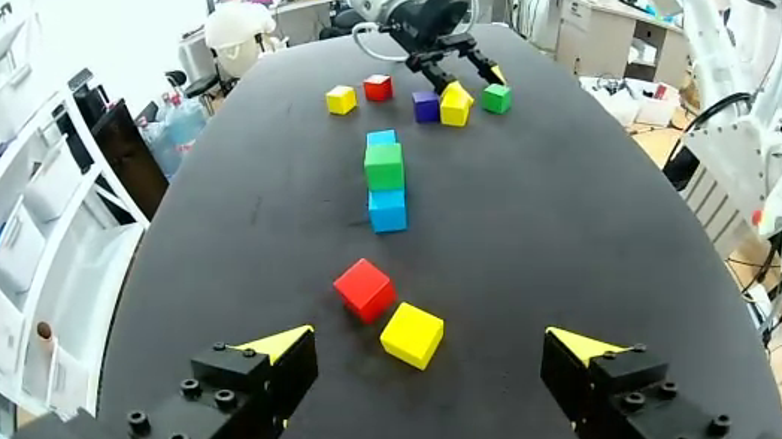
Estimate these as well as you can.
> Numbering the items starting from the image's left edge, which gets number 1, the red cube at (364, 288) or the small green cube at (497, 97)?
the red cube
> Which direction, left or right from the camera's perspective, does the red cube at (364, 288) travel if someone pushes it directly toward the small green cube at (497, 97)?
right
> Suppose scene points in front of the lens get negative z values. Which object's z is the minimum of the two, the small green cube at (497, 97) or the yellow cube at (411, 336)?
the small green cube
> A curtain is lowered over the photo from its top edge. Which of the blue cube at (385, 203) or the yellow cube at (411, 336) gets covered first?
the blue cube
